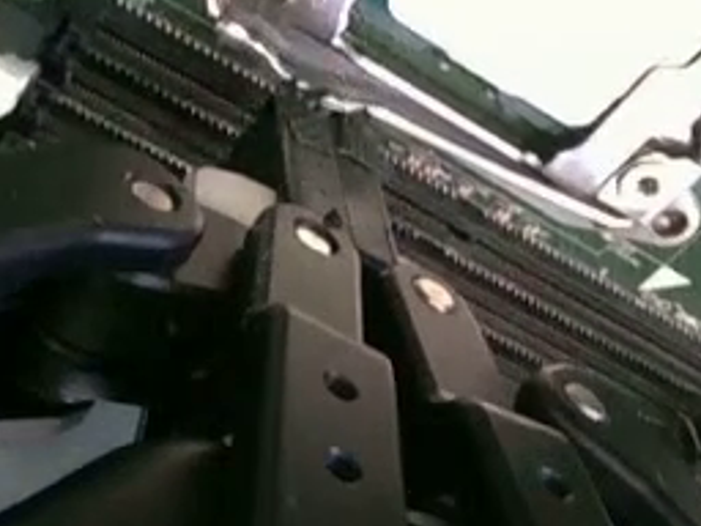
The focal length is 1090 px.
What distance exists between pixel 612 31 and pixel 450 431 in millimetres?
77

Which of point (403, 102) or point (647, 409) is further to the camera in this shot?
point (647, 409)

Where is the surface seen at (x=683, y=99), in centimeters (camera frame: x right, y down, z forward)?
(4.9, -2.4, 16.5)

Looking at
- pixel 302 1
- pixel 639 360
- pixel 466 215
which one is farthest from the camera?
pixel 639 360

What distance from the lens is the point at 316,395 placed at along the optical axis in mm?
90

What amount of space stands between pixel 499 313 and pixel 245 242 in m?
0.083

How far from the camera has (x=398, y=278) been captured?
0.126 metres

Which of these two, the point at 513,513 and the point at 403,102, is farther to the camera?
the point at 403,102

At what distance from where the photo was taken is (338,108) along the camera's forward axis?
164 mm

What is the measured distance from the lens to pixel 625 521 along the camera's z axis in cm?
11.0

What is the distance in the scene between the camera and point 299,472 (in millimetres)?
80

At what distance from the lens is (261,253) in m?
0.114

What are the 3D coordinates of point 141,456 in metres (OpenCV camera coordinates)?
(-0.016, 0.015, 0.083)

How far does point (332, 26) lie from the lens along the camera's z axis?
0.154 metres

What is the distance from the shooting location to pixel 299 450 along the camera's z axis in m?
0.082

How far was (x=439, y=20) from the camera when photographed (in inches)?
6.04

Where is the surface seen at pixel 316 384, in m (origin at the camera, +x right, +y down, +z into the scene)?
(-0.003, 0.010, 0.091)

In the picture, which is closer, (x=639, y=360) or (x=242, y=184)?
(x=242, y=184)

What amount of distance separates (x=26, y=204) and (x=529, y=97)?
0.288 feet

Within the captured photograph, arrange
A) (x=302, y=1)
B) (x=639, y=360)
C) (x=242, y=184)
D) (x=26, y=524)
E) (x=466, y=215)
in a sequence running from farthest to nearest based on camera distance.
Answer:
(x=639, y=360) > (x=466, y=215) > (x=302, y=1) > (x=242, y=184) > (x=26, y=524)

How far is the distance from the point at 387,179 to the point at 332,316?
68mm

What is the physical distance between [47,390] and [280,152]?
0.159ft

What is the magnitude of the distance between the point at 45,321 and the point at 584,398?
0.191 ft
